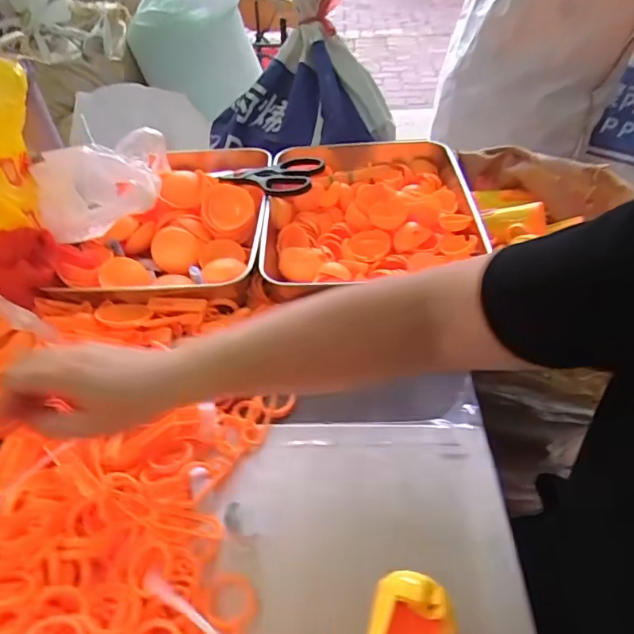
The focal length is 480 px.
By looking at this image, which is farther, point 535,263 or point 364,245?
point 364,245

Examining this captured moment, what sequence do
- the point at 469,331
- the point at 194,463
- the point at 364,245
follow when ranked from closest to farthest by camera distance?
the point at 469,331, the point at 194,463, the point at 364,245

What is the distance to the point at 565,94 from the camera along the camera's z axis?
4.363 feet

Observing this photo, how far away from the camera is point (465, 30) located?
4.566 ft

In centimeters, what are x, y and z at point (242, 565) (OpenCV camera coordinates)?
(-5.2, 17.4, 33.7)

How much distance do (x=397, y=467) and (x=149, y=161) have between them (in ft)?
1.626

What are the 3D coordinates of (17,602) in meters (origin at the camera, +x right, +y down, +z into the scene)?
(-0.183, 0.175, 0.290)

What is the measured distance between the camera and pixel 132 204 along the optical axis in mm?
456

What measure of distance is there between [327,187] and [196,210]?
6.54 inches

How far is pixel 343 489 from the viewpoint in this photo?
1.245 feet

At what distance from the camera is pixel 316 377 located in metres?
0.346

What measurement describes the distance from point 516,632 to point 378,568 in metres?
0.091

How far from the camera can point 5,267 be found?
1.596ft

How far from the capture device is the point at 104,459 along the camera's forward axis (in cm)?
38.6

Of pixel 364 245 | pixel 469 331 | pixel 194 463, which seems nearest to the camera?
pixel 469 331

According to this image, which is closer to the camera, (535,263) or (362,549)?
(535,263)

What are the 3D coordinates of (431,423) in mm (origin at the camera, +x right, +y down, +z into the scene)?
(99, 92, 421)

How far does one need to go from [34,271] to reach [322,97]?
51.8 centimetres

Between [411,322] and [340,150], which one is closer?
[411,322]

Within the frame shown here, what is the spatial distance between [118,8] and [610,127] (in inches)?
70.69

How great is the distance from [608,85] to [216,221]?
1.315 meters

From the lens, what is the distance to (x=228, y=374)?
1.106 feet

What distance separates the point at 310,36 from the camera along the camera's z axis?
0.777 m
